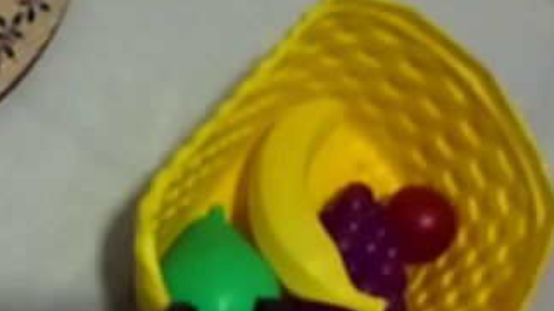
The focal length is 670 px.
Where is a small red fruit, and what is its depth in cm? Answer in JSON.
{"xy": [423, 220], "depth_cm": 37.4}
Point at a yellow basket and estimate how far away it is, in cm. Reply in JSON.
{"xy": [432, 133], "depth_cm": 38.7}
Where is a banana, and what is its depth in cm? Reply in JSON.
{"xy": [295, 244], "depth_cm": 31.7}
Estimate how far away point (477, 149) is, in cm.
37.1
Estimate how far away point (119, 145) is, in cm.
35.7
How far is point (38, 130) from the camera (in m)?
0.342
